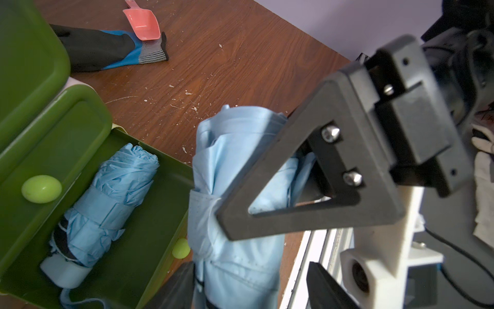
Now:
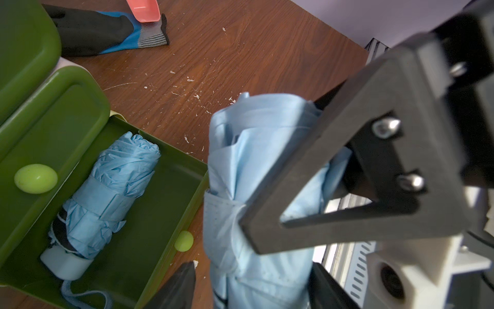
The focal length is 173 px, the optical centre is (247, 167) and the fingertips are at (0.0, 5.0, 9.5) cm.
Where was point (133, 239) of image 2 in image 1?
[132, 247]
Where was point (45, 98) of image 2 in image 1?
[53, 114]
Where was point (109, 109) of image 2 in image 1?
[111, 122]
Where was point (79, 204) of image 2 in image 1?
[80, 213]
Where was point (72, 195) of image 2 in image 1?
[73, 205]
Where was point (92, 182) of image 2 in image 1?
[93, 192]
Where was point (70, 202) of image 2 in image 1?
[71, 211]
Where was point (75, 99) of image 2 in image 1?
[80, 114]
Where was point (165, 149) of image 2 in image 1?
[163, 160]
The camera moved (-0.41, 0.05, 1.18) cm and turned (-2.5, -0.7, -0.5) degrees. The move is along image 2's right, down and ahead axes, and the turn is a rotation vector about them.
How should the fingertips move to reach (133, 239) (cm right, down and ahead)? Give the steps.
Same point in image 1: (132, 247)
Lens distortion: small
Without the rotation = (132, 247) rotated by (2.5, 0.7, 0.5) degrees = (136, 236)
Shift in x = 136 - 133 = 3 px, too small to triangulate
Depth ≈ 24.0 cm
Right of the camera ≈ -15.8 cm
Down from the camera ≈ 9.2 cm
From the fingertips = (right, down, depth) - fingertips = (-15.8, 9.2, 24.0) - (0.0, 5.0, 9.5) = (-15.8, 4.2, 14.5) cm
Between the fingers? no
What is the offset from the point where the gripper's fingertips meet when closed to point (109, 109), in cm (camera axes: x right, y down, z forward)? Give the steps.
Same point in image 1: (111, 122)
Lens distortion: small
Without the rotation = (111, 122) rotated by (2.5, 0.7, 0.5) degrees = (113, 113)
Shift in x = 113 - 109 = 4 px, too small to triangulate
Depth ≈ 19.8 cm
Right of the camera ≈ -15.8 cm
Down from the camera ≈ -6.3 cm
From the fingertips = (right, down, depth) - fingertips = (-15.8, -6.3, 19.8) - (0.0, 5.0, 9.5) = (-15.8, -11.3, 10.3) cm
Between the fingers? no
